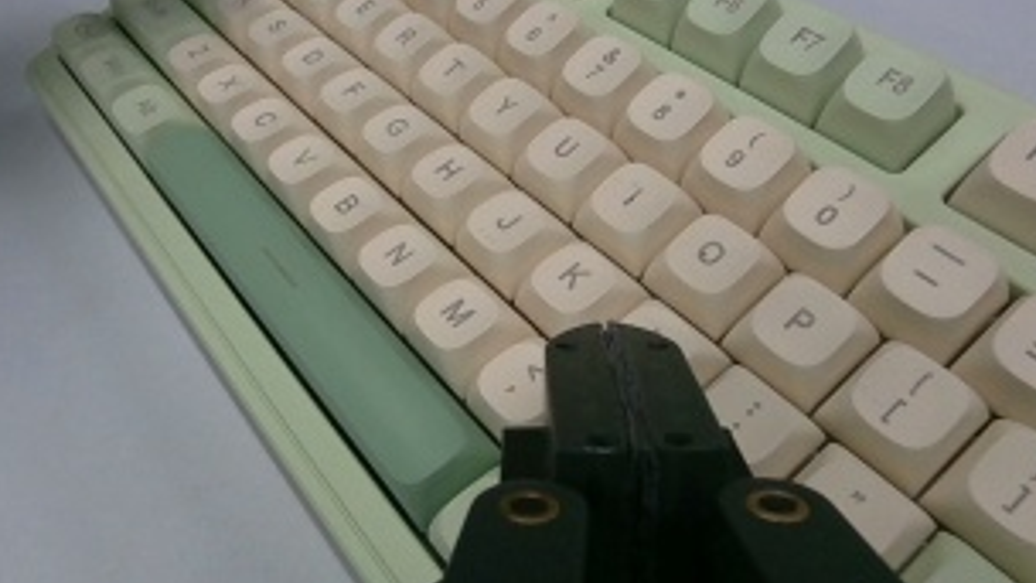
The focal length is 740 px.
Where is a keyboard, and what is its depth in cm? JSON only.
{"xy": [444, 141], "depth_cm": 15.4}
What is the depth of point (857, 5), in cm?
19.9
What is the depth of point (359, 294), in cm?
14.3
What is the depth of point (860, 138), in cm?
13.2
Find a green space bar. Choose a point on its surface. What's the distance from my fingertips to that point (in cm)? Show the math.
Where the fingertips would meet: at (599, 380), depth ≈ 11.2 cm
Green space bar: at (403, 421), depth ≈ 12.1 cm
Ahead = object depth − fingertip depth = 12.1 − 11.2 = 0.9 cm
Right of the fingertips ≈ -3.1 cm
Down from the fingertips ≈ 0.7 cm
Distance = √(ahead² + right² + down²) = √(0.9² + (-3.1)² + 0.7²) = 3.3 cm
